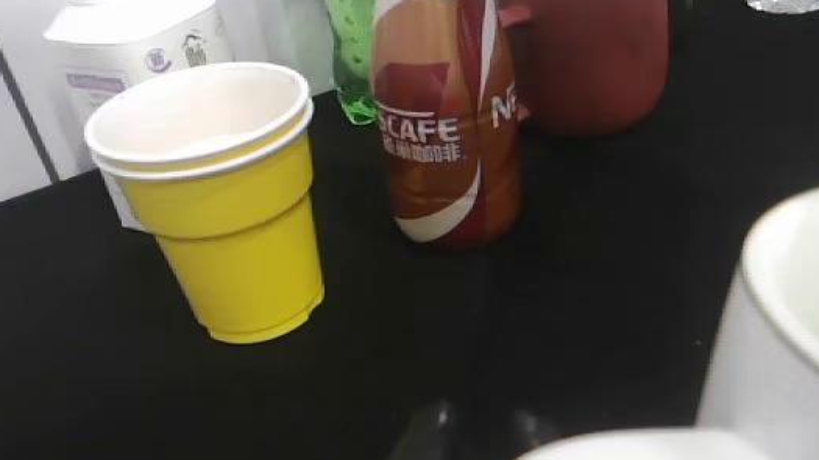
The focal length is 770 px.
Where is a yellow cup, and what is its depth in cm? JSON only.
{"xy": [223, 200], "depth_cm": 23.6}
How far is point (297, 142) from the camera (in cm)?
24.7
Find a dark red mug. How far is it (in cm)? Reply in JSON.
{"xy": [592, 19], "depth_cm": 34.2}
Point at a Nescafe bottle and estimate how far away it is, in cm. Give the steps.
Position in the image: (442, 99)
Endpoints: (370, 78), (515, 78)
Apparent size = 515 - 370 = 145 px
Actual size ≈ 5.4 cm
Distance = focal length × actual size / apparent size = 770 × 5.4 / 145 = 28.7 cm
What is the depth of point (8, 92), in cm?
35.6
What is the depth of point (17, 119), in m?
0.362
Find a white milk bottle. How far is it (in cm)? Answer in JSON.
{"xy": [122, 3], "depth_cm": 29.1}
